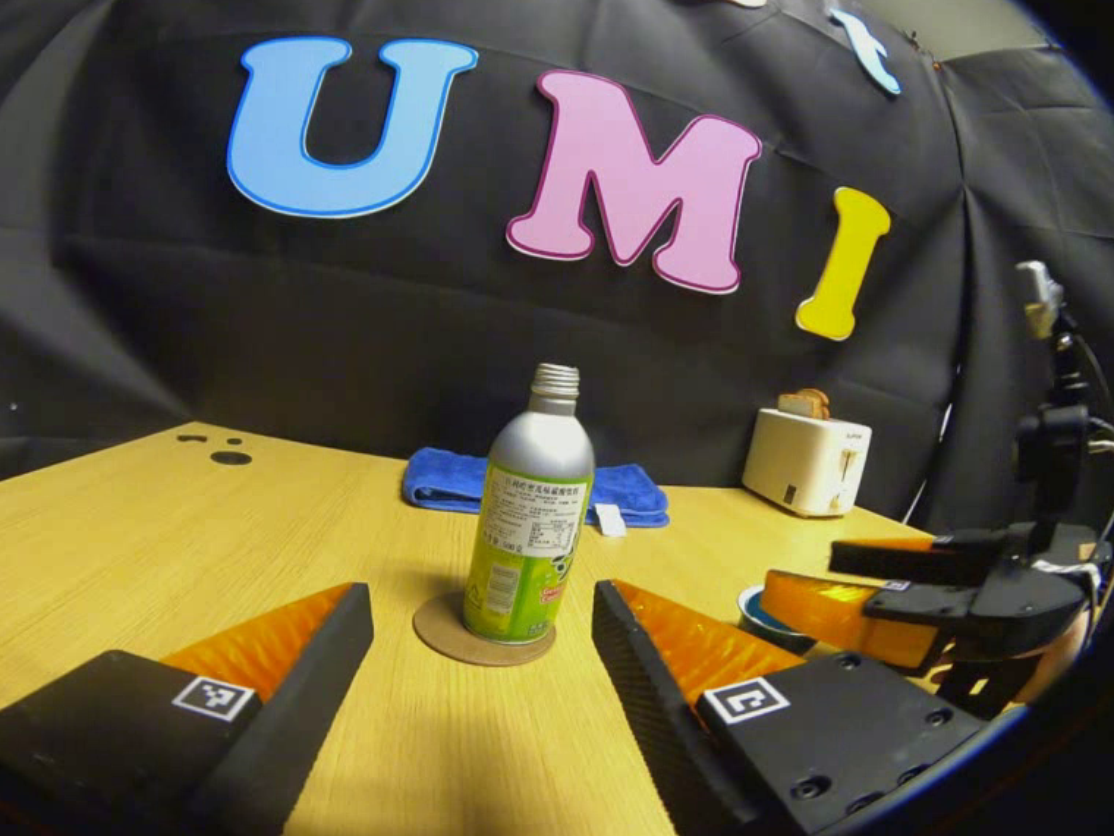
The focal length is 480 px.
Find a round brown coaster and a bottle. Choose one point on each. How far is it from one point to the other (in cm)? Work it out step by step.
Round brown coaster: pixel (444, 632), depth: about 25.6 cm
Bottle: pixel (541, 464), depth: about 23.6 cm
Gap in the image plane: about 14.3 cm
Depth gap = 25.6 - 23.6 = 2.0 cm
Total distance = sqrt(gap in the image plane^2 + depth gap^2) = sqrt(14.3^2 + 2.0^2) = 14.4 cm
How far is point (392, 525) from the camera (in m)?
0.426
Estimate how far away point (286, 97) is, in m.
0.476
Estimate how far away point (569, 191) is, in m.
0.545
